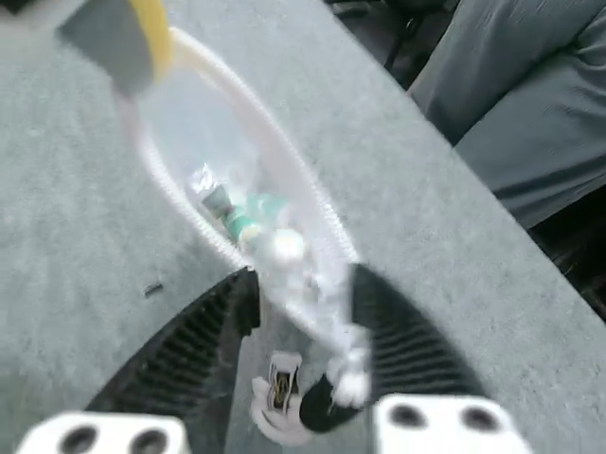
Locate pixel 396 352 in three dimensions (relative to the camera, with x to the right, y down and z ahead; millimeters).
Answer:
(22, 28, 95)

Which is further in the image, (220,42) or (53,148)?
(220,42)

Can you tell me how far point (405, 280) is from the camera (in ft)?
1.25

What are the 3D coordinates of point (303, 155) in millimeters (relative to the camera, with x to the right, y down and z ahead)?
(5, -66, 415)

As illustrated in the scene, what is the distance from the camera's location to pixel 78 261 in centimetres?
28.3

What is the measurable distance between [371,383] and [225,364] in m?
0.03

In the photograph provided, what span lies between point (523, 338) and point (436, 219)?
134mm

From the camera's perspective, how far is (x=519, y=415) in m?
0.35

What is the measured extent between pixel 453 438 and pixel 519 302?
399 millimetres

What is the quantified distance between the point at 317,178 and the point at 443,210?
14.4 centimetres

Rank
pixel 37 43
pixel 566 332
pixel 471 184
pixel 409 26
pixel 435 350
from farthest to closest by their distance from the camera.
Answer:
pixel 409 26 > pixel 471 184 > pixel 566 332 > pixel 37 43 > pixel 435 350

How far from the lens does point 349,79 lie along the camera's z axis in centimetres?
51.2

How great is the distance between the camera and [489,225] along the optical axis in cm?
46.5

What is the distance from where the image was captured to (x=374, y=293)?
0.12 meters

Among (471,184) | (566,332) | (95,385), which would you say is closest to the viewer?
(95,385)

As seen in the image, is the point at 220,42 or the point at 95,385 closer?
the point at 95,385

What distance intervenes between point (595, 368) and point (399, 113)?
332 millimetres

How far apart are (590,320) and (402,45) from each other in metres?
1.45

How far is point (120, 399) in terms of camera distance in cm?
8.1

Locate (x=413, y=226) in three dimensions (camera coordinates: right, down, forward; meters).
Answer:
(0.113, 0.003, 0.421)

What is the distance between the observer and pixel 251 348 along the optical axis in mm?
296

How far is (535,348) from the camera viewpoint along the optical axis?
0.40 meters

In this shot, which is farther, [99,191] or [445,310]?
[445,310]
